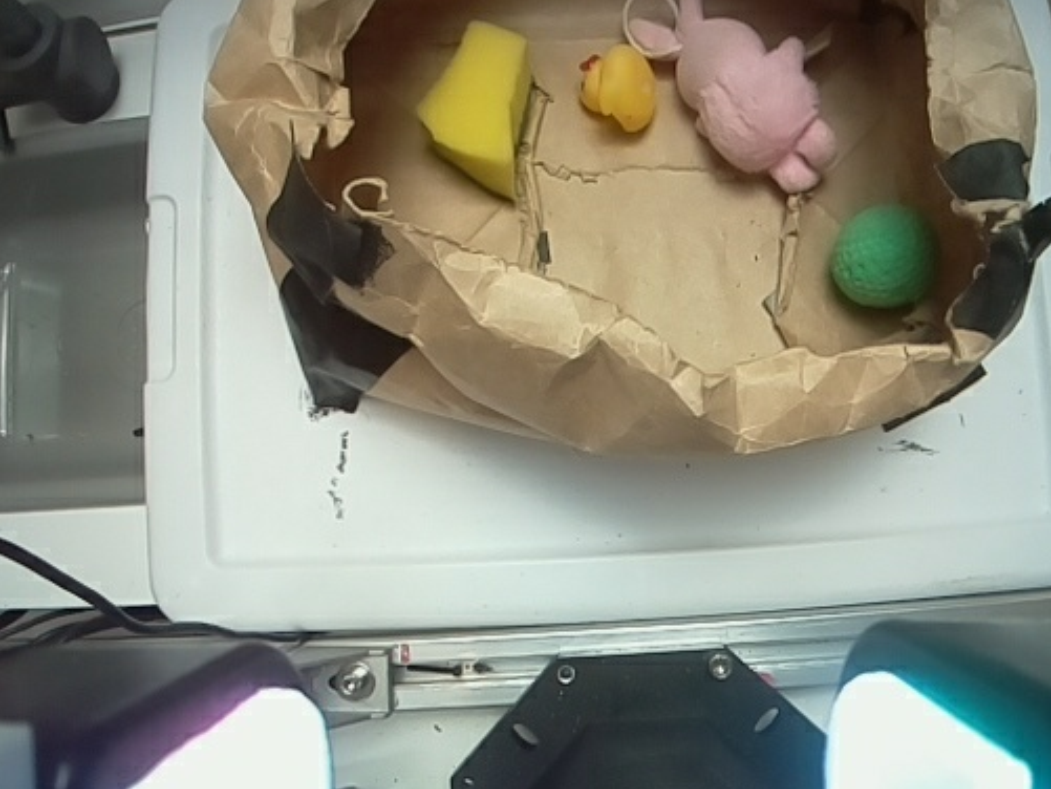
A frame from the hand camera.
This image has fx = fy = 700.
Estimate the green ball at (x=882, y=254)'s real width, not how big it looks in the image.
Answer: About 1.6 inches
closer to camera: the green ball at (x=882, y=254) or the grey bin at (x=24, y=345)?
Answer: The green ball
